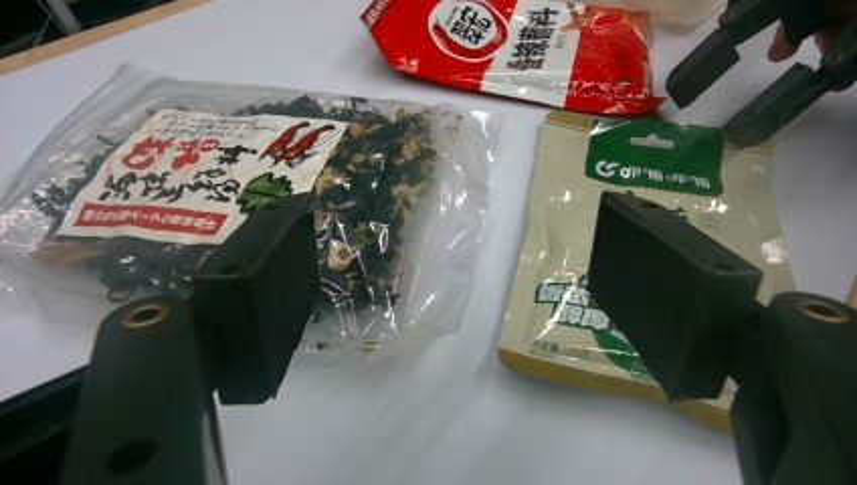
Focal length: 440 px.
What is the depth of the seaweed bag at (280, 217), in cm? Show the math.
Real size ≈ 24.7 cm
Endpoints: (13, 183), (476, 242)
Apparent size = √((476 − 13)² + (242 − 183)²) = 467 px
Distance from the camera = focal length × real size ÷ apparent size = 440 × 24.7 ÷ 467 = 23.3 cm
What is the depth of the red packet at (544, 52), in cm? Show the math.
Real size ≈ 19.3 cm
Endpoints: (370, 31), (647, 65)
Apparent size = √((647 − 370)² + (65 − 31)²) = 279 px
Distance from the camera = focal length × real size ÷ apparent size = 440 × 19.3 ÷ 279 = 30.4 cm
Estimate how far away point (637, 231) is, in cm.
9.1
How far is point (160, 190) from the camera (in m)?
0.216
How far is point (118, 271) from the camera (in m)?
0.188
